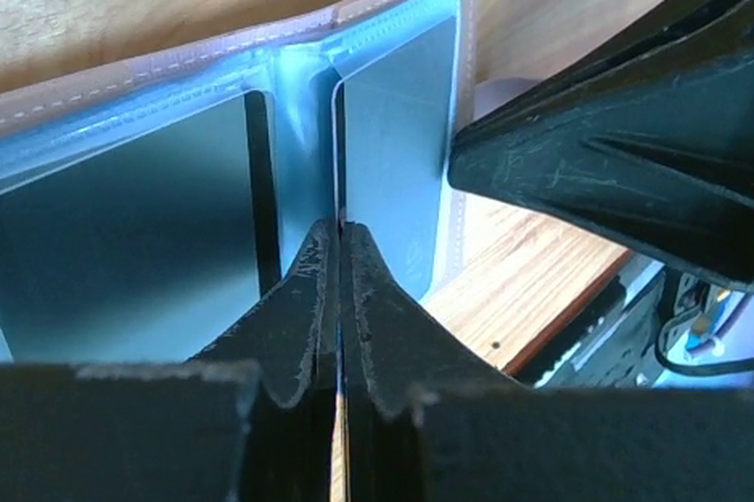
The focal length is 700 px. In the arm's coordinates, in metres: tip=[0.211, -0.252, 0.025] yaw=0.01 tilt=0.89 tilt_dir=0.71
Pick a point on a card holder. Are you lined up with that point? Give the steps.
Card holder: pixel (61, 222)
Spot straight below the gripper: (295, 214)
Error right in the image ≈ -0.053 m
Error up in the image ≈ 0.015 m
Image right, in the arm's axes = (cos(yaw), sin(yaw)) = (cos(0.01), sin(0.01)) = (1.000, 0.010)
Image up, in the arm's axes = (-sin(yaw), cos(yaw)) = (-0.010, 1.000)
Move = error right × image right + error up × image up = -0.053 × (1.000, 0.010) + 0.015 × (-0.010, 1.000) = (-0.053, 0.014) m
Target = tip + move = (0.211, -0.252) + (-0.053, 0.014) = (0.158, -0.238) m
Distance to move = √((-0.053)² + 0.014²) = 0.055 m
Lined up (within 0.02 m)? 0.055 ≥ 0.02, so no
